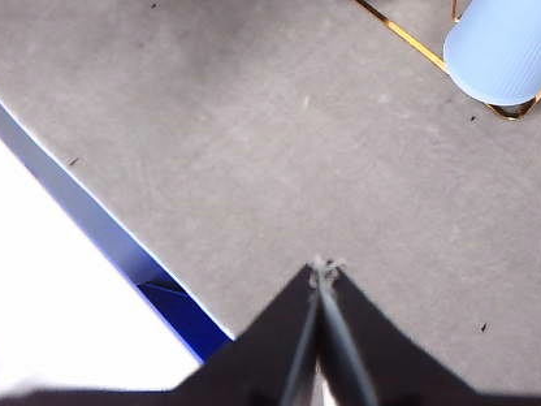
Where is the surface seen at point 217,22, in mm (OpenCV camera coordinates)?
(-46, -159, 514)

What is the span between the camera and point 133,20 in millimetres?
525

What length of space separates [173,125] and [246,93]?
66 millimetres

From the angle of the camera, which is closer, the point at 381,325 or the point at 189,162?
the point at 381,325

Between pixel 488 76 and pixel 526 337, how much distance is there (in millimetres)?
188

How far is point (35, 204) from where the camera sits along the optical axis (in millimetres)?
489

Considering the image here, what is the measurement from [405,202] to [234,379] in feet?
1.256

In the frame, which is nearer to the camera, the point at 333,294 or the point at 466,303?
the point at 333,294

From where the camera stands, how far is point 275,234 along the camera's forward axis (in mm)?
457

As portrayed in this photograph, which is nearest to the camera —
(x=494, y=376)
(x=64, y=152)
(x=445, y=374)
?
(x=445, y=374)

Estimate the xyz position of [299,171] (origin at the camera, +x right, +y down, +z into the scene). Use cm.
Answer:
(2.3, -2.5, 46.8)

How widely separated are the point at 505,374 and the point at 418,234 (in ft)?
0.373

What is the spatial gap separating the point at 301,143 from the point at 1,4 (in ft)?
1.001

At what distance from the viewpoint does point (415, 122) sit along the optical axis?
466 millimetres

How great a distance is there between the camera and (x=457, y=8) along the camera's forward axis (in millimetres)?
489

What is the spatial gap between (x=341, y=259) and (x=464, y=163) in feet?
0.408

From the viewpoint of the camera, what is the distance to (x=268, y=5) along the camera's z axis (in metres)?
0.512

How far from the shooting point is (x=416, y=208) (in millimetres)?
447

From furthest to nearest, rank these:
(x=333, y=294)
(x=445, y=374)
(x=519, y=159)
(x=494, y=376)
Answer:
(x=519, y=159), (x=494, y=376), (x=333, y=294), (x=445, y=374)

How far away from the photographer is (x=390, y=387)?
0.265 feet

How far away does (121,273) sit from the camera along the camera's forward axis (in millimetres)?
466

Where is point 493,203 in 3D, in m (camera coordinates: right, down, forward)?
(0.172, 0.001, 0.440)

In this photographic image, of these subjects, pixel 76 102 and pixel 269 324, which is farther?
pixel 76 102
